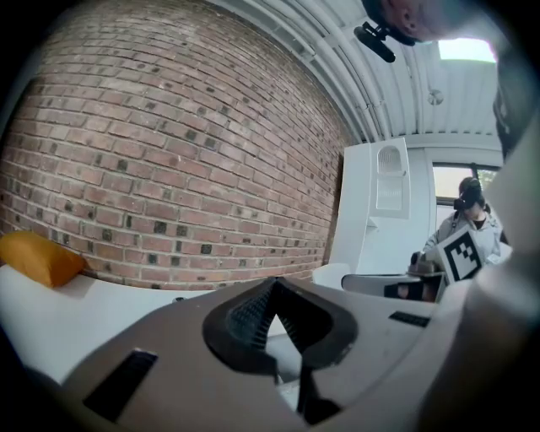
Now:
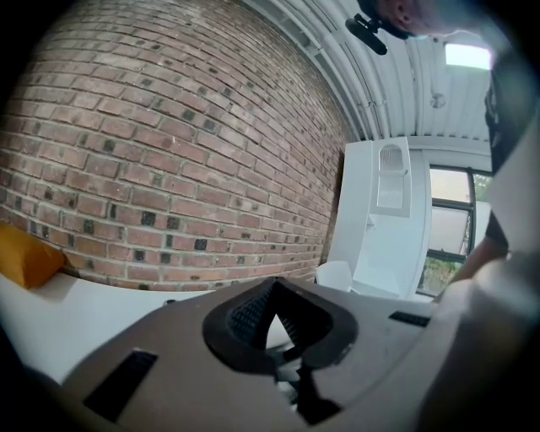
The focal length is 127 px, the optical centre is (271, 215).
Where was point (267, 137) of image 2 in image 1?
[263, 149]
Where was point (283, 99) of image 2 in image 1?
[279, 111]
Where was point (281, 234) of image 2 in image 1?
[280, 239]
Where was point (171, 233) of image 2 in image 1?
[180, 239]
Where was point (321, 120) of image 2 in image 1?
[318, 126]
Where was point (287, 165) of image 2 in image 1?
[284, 174]
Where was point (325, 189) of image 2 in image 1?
[324, 193]
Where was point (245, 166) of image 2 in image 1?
[244, 178]
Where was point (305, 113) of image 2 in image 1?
[301, 121]
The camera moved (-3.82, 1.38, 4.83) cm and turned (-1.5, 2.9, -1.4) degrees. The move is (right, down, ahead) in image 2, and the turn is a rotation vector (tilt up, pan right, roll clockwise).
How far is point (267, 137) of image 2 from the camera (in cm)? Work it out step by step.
Match in image 1: (263, 149)
Lens distortion: too large to triangulate
Depth ≈ 52.3 cm
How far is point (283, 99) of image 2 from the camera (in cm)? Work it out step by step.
Match in image 1: (279, 111)
Lens distortion: too large to triangulate
Depth ≈ 55.5 cm
